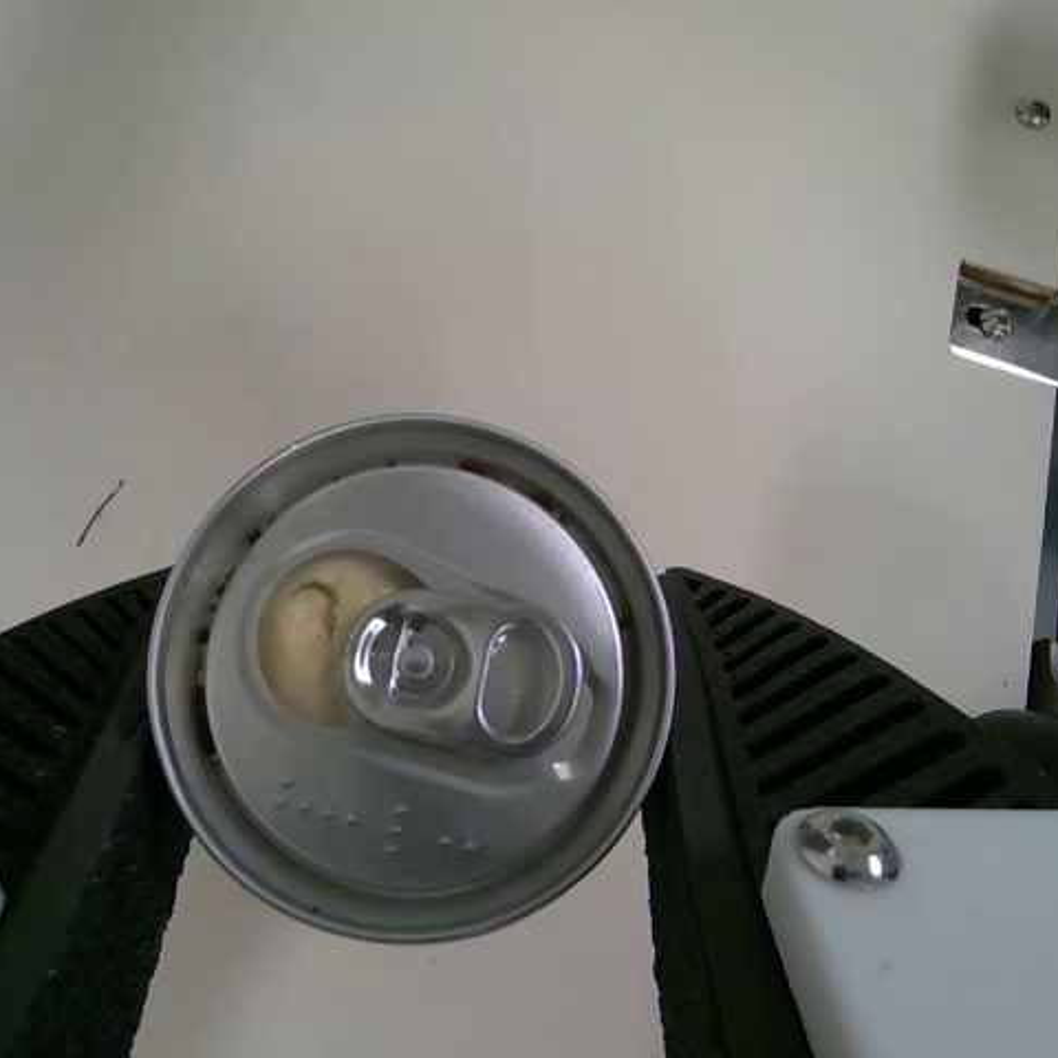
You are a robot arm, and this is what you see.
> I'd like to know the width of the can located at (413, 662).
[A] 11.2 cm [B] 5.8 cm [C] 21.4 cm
B
